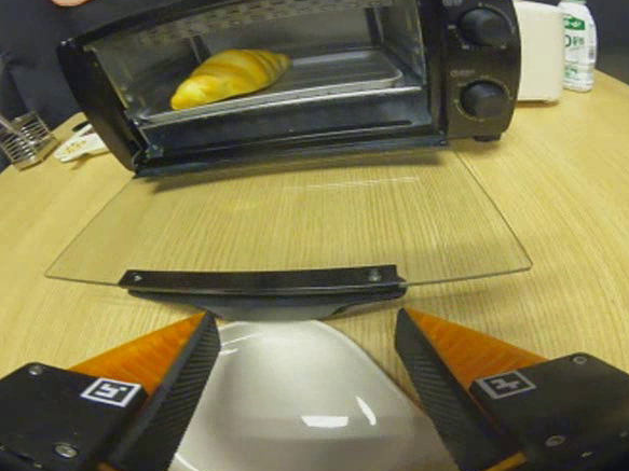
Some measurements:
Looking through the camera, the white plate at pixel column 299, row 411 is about 0.155 meters away.
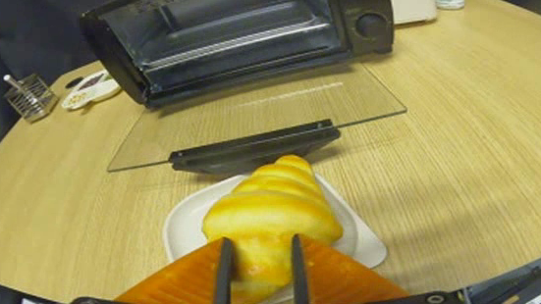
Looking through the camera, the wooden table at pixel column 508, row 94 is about 0.271 meters away.
